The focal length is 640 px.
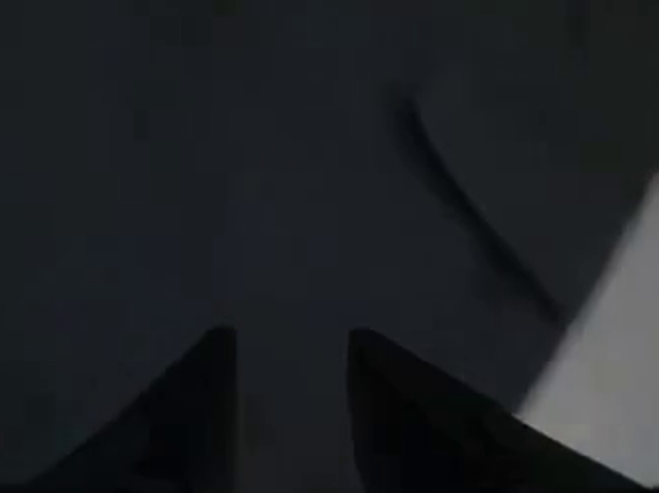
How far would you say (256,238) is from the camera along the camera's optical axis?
23.5cm

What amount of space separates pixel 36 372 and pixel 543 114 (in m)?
0.240

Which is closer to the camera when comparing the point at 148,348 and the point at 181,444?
the point at 181,444

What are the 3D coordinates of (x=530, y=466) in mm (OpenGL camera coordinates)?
(19, -22, -65)

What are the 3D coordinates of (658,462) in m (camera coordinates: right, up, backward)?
(0.145, -0.097, -0.303)

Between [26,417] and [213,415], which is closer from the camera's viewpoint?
[213,415]

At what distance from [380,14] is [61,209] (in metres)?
0.155

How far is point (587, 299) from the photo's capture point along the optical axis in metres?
0.298

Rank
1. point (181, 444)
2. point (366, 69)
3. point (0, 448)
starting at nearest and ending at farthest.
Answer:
point (181, 444) < point (0, 448) < point (366, 69)

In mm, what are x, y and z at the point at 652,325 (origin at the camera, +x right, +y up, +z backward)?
(147, -36, -313)

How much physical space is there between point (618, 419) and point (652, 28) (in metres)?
0.193

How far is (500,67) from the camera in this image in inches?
11.64

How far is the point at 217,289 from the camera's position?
0.742 ft

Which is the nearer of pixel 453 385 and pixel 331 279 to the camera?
pixel 453 385

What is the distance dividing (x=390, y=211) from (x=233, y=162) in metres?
0.067

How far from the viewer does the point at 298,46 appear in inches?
10.01

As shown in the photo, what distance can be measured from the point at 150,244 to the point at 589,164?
0.206 metres

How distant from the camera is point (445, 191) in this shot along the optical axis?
273 millimetres

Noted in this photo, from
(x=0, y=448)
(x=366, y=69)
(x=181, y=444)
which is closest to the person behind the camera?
(x=181, y=444)

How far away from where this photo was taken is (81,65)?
0.216 m

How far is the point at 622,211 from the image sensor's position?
1.032 ft

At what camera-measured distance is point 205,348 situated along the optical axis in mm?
94

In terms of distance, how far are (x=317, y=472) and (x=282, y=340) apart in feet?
0.162
